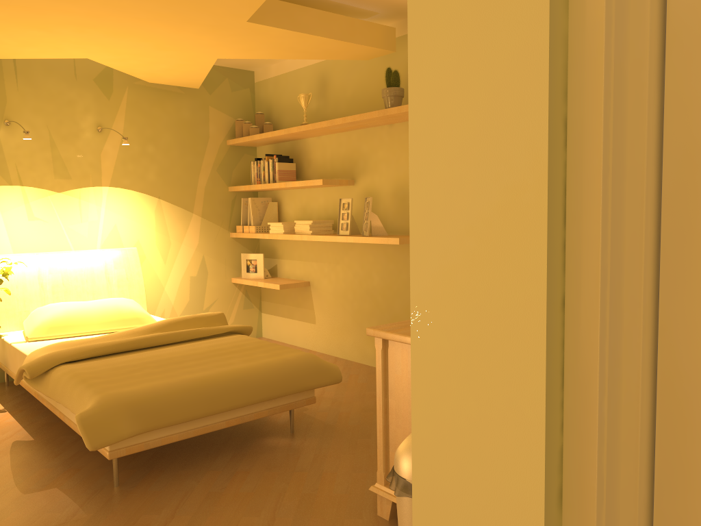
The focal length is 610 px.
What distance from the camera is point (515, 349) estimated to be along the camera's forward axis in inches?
45.7

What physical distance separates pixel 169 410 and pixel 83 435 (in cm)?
34

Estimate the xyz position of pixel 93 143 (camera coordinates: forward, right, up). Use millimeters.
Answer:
(4545, -1924, 894)

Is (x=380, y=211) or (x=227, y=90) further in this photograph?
(x=227, y=90)

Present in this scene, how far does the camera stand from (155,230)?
489 cm

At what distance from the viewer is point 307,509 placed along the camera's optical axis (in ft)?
7.73

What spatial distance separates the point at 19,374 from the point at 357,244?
237 centimetres

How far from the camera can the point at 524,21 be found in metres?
1.10

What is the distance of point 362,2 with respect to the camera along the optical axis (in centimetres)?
366

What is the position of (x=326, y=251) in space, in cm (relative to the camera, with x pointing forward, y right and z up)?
(480, -19, 9)

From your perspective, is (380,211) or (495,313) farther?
(380,211)

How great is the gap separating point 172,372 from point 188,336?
654mm

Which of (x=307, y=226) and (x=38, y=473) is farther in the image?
(x=307, y=226)

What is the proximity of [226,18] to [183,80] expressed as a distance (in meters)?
1.58

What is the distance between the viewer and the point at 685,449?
1116 millimetres

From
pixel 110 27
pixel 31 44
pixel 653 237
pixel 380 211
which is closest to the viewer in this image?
pixel 653 237

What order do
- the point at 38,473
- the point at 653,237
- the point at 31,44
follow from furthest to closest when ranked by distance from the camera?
1. the point at 31,44
2. the point at 38,473
3. the point at 653,237

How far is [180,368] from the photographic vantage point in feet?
9.39

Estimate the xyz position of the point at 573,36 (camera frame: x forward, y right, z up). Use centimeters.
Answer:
(109, 40, 41)

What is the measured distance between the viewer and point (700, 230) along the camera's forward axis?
1.07 m

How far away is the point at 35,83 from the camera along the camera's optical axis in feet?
14.0

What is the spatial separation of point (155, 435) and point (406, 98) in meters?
2.63
